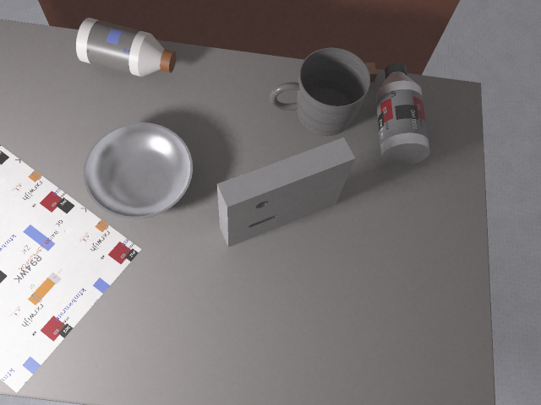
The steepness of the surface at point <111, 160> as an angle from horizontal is 35°.
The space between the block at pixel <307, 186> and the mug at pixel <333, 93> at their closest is 7.2 cm.
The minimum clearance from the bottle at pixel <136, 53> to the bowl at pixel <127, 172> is 8.2 cm.
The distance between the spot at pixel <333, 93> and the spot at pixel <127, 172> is 31.2 cm.
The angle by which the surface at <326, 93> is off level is 1°.
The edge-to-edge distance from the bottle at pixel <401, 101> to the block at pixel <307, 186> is 8.0 cm.
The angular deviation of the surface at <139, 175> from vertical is 90°.
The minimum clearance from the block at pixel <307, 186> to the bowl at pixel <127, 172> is 5.4 cm.
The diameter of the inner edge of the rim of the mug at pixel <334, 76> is 8.9 cm.
